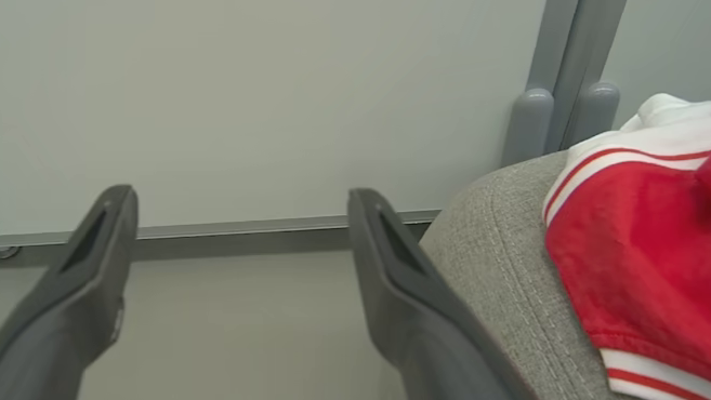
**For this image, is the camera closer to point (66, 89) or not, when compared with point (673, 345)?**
no

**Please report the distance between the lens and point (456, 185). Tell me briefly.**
Roughly 66.5 cm.

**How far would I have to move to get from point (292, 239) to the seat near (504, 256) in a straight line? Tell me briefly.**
Estimated: 47.7 cm.

